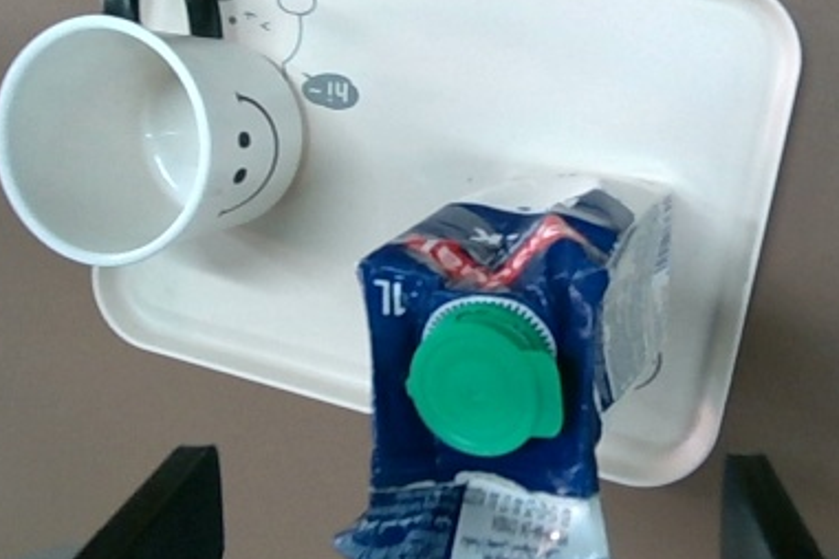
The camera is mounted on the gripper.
Q1. After turning the printed photo 180 degrees, which side of the cup is the green cap at pixel (483, 379) on, left or right?
[A] right
[B] left
A1. B

Q2. To move the view from the green cap at pixel (483, 379) over to the cup, should the camera pan left or right?
[A] left
[B] right
A2. A

Q3. Is this statement true or false: the cup is smaller than the green cap at pixel (483, 379) in real life?
[A] true
[B] false
A3. B

Q4. Suppose the image is a map with north at the top. Is the green cap at pixel (483, 379) north of the cup?
[A] yes
[B] no
A4. B

Q5. If both sat the same distance from one lamp, which of the green cap at pixel (483, 379) or the cup would cast the larger shadow?
[A] the green cap
[B] the cup
A5. B

Q6. In a depth image where larger numbers mean farther from the camera, which would have the larger value, the cup or the green cap at pixel (483, 379)?
[A] the green cap
[B] the cup
A6. B

